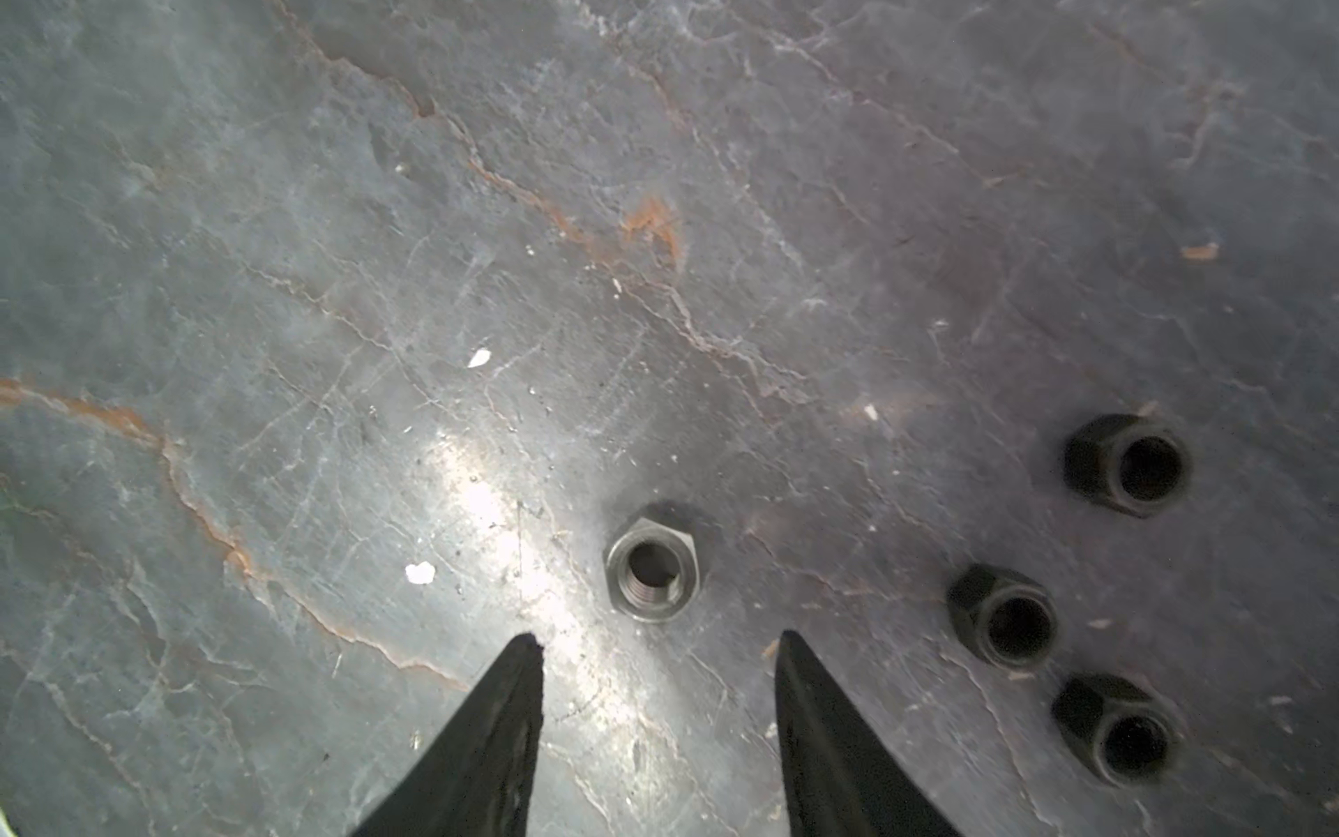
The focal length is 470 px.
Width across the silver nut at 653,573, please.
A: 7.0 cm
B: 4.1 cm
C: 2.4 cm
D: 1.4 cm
C: 2.4 cm
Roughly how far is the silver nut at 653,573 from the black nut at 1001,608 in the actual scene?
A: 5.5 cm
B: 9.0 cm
B: 9.0 cm
